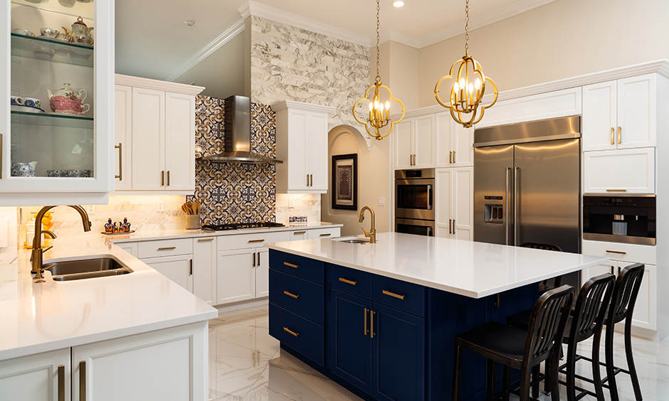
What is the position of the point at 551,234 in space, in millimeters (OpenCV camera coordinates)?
(2277, 354, 4266)

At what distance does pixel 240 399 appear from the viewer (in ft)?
8.79

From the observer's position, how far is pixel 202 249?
4.39 m

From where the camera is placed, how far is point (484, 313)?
8.22 feet

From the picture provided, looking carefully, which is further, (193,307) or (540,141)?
(540,141)

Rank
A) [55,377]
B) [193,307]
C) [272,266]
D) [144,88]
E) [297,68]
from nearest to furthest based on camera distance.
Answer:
[55,377], [193,307], [272,266], [144,88], [297,68]

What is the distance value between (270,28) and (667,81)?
14.5 feet

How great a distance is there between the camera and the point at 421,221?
18.5 ft

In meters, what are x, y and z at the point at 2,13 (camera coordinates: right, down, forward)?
(-1.10, -0.62, 1.34)

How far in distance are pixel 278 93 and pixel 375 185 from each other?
204 cm

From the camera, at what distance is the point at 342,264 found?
259 centimetres

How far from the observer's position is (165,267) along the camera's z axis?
4.18m

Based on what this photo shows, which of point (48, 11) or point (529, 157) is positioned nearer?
point (48, 11)

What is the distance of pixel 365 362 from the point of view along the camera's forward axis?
2.54m

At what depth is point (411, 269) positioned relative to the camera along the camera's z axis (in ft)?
7.68

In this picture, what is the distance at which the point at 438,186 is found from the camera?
17.7 ft

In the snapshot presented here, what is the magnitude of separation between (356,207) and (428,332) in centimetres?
467

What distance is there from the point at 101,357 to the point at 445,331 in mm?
1652

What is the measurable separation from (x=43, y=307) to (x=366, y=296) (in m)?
1.65

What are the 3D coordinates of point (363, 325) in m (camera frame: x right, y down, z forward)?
(0.18, 0.79, 2.56)

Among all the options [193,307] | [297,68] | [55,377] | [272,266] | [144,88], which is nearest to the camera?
[55,377]

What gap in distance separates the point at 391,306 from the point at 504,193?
2858mm

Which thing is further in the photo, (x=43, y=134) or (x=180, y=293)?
(x=180, y=293)
